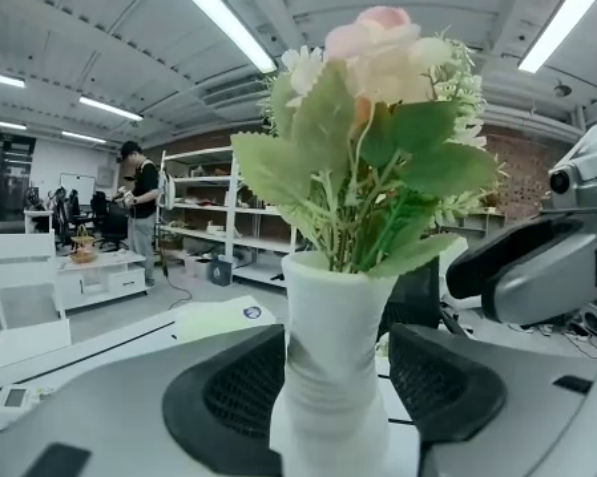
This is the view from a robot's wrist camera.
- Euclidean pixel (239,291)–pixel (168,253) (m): 1.9
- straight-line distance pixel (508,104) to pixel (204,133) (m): 5.3
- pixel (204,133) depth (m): 3.7
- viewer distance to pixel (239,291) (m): 2.5
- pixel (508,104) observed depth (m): 1.5
